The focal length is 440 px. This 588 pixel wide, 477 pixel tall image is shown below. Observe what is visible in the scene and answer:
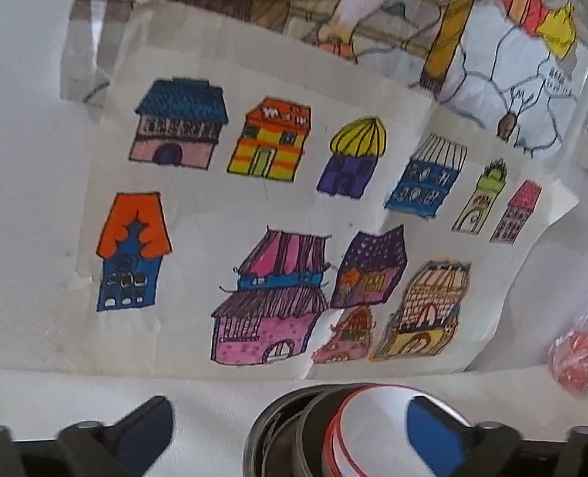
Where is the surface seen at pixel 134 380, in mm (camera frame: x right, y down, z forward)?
(-109, 94, 274)

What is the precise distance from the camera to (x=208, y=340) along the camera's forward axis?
292 mm

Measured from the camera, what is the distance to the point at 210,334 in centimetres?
29.0

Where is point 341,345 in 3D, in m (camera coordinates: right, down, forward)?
(0.038, 0.083, 0.334)

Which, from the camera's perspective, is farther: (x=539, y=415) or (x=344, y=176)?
(x=539, y=415)

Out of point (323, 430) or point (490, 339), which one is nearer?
point (323, 430)

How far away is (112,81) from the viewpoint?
0.197 m

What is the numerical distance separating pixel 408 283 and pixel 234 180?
0.545 feet

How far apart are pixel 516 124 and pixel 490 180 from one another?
50 millimetres

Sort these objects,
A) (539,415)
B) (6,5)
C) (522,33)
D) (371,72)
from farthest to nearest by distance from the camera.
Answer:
(539,415)
(522,33)
(371,72)
(6,5)

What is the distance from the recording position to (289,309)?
0.988ft

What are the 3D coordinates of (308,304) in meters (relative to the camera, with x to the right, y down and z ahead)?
(0.010, 0.046, 0.303)

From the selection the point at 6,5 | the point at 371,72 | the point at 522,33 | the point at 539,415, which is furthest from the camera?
the point at 539,415

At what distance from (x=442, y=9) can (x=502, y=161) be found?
0.426 feet

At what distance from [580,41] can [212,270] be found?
1.136 feet

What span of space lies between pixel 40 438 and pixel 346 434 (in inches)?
6.89

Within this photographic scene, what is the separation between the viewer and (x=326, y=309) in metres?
0.311

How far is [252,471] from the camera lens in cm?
20.5

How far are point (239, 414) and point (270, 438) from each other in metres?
0.052

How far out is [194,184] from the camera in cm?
23.9

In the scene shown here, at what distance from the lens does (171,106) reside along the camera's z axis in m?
0.214

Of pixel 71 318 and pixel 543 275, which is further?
pixel 543 275

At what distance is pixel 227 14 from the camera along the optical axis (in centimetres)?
20.3
